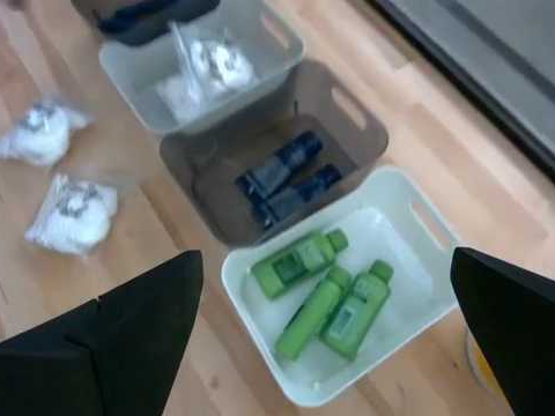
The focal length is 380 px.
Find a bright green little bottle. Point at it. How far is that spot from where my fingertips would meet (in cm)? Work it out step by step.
Where the fingertips would meet: at (336, 270), depth ≈ 10.9 cm
Bright green little bottle: at (310, 317), depth ≈ 34.3 cm
Forward = object depth − fingertip depth = 34.3 − 10.9 = 23.4 cm
Right of the fingertips ≈ -0.1 cm
Down from the fingertips ≈ 8.2 cm
Total distance = √(forward² + right² + down²) = √(23.4² + (-0.1)² + 8.2²) = 24.8 cm
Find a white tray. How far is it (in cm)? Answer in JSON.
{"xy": [377, 217], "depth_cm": 42.0}
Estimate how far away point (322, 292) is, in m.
0.354
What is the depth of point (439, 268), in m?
0.373
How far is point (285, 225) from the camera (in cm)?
35.0
